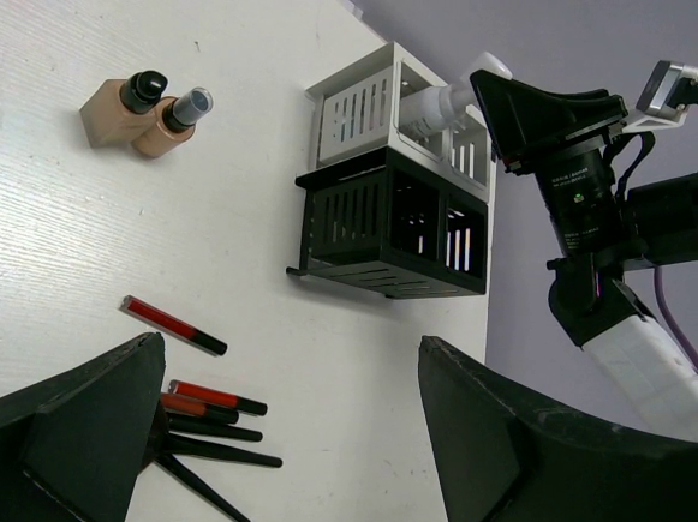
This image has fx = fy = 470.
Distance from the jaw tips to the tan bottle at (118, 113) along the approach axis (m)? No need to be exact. 0.23 m.
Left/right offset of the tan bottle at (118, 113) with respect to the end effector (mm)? 129 mm left.
